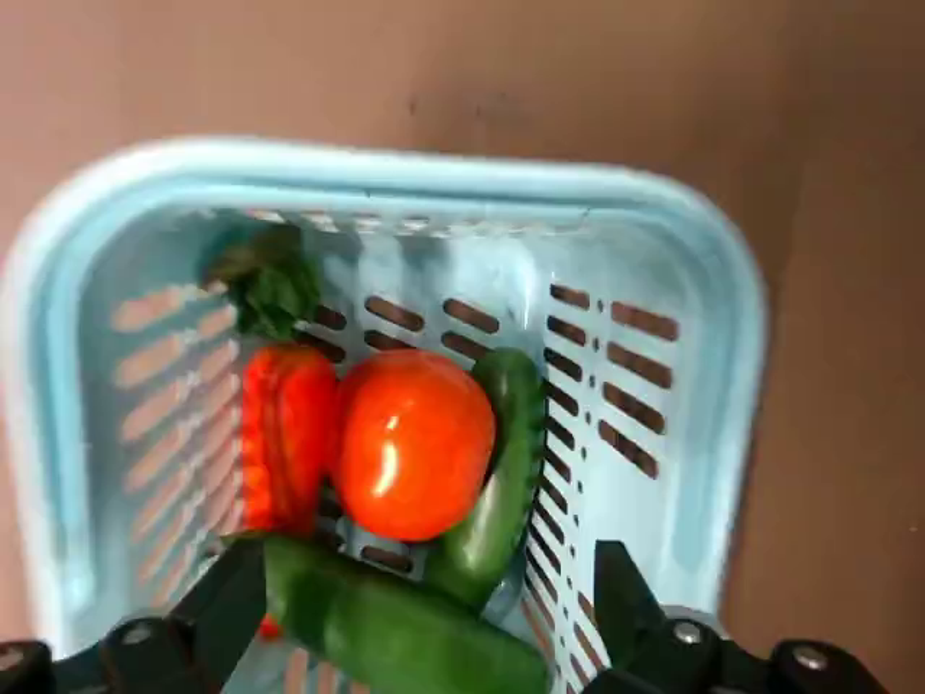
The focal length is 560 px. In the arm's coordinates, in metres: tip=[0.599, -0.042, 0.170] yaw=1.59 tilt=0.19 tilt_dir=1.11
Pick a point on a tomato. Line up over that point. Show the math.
Tomato: at (415, 444)
Going straight down, the gripper lands at: (410, 436)
Gap right in the image ≈ 0.003 m
Gap up in the image ≈ -0.003 m
Image right, in the arm's axes = (cos(yaw), sin(yaw)) = (cos(1.59), sin(1.59)) = (-0.019, 1.000)
Image up, in the arm's axes = (-sin(yaw), cos(yaw)) = (-1.000, -0.019)
Move = gap right × image right + gap up × image up = 0.003 × (-0.019, 1.000) + (-0.003) × (-1.000, -0.019) = (0.003, 0.003) m
New position = tip + move = (0.599, -0.042) + (0.003, 0.003) = (0.602, -0.039) m
Distance to move = √(0.003² + 0.003²) = 0.004 m
Lined up before moving (within 0.02 m)? 0.004 < 0.02, so yes
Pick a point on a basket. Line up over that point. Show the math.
Basket: at (694, 435)
Going straight down, the gripper lands at: (410, 436)
Gap right in the image ≈ 0.087 m
Gap up in the image ≈ 0.020 m
Image right, in the arm's axes = (cos(yaw), sin(yaw)) = (cos(1.59), sin(1.59)) = (-0.019, 1.000)
Image up, in the arm's axes = (-sin(yaw), cos(yaw)) = (-1.000, -0.019)
Move = gap right × image right + gap up × image up = 0.087 × (-0.019, 1.000) + 0.020 × (-1.000, -0.019) = (-0.022, 0.087) m
New position = tip + move = (0.599, -0.042) + (-0.022, 0.087) = (0.577, 0.045) m
Distance to move = √((-0.022)² + 0.087²) = 0.090 m
Lined up before moving (within 0.02 m)? 0.090 ≥ 0.02, so no
